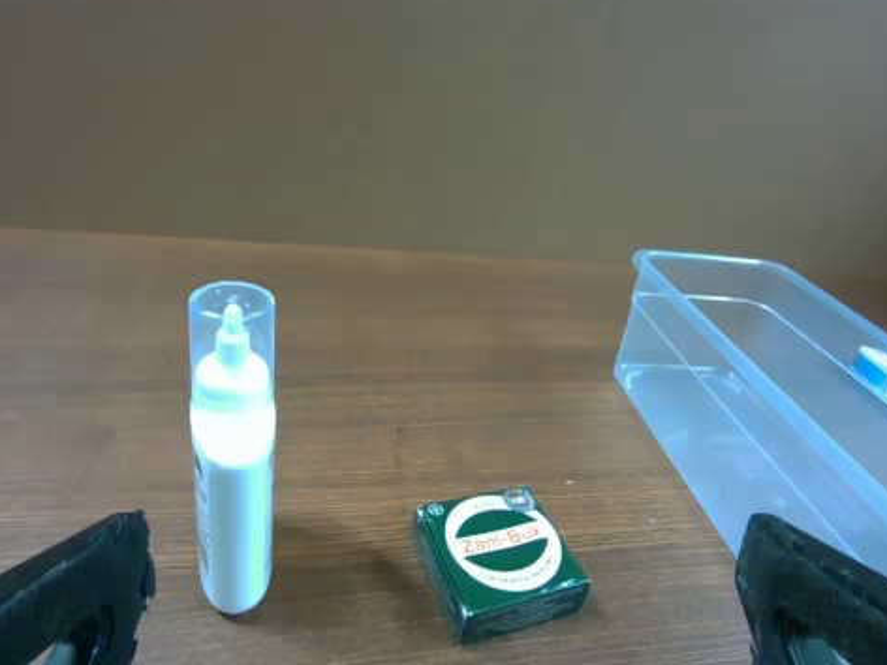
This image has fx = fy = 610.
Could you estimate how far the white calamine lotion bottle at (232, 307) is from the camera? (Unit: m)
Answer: 0.211 metres.
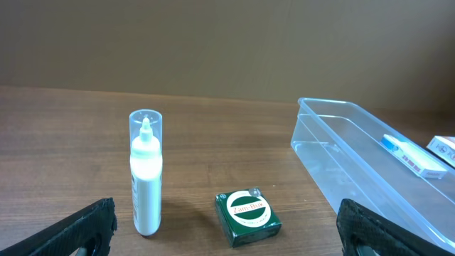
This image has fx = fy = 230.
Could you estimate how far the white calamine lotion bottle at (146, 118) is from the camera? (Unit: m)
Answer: 0.213 metres.
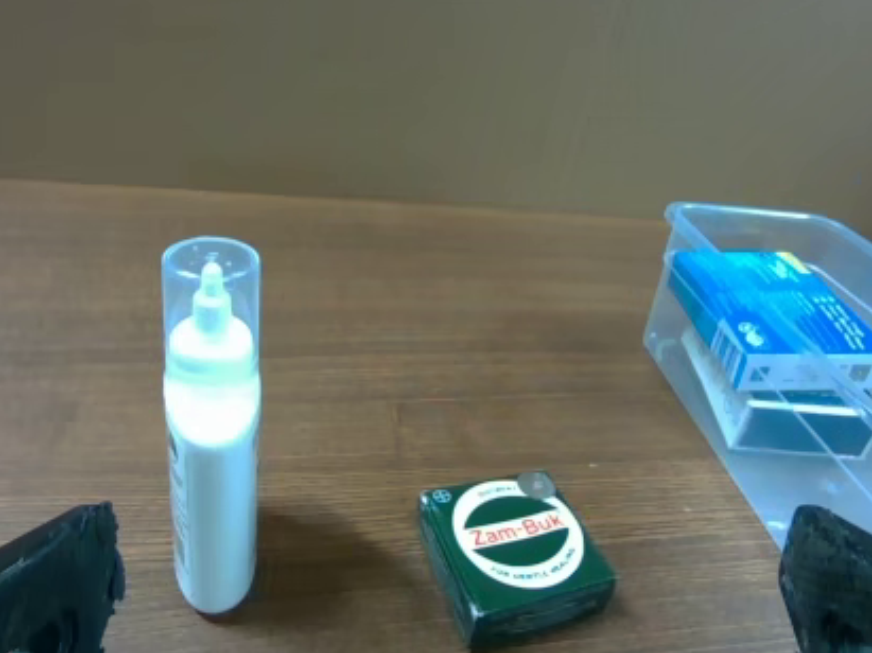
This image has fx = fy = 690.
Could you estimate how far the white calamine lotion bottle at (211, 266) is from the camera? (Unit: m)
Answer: 0.205 metres.
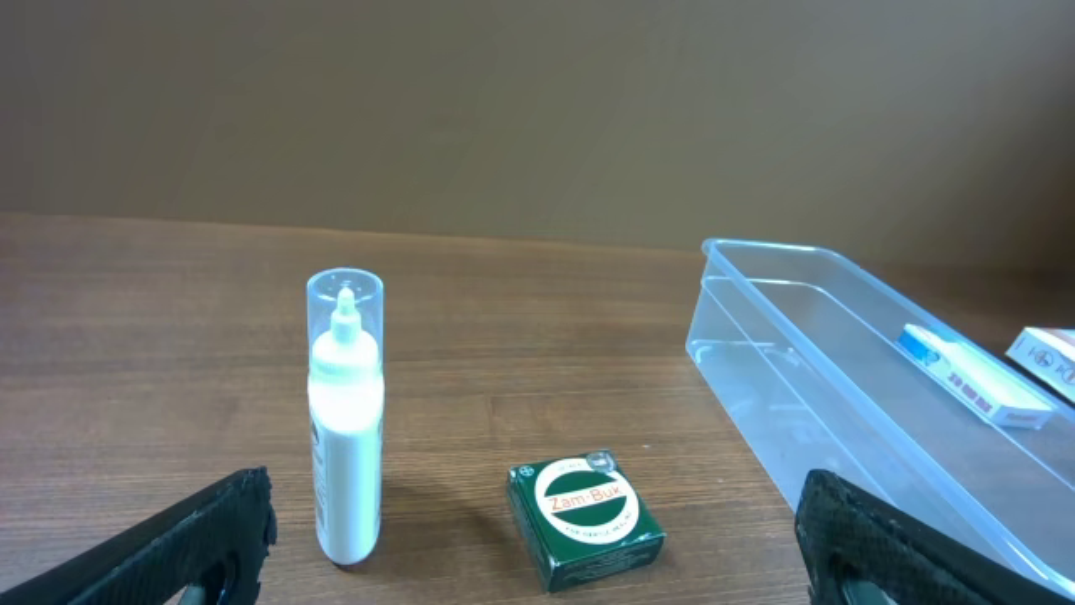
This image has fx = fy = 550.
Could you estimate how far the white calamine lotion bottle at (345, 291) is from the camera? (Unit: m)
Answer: 0.211 metres.
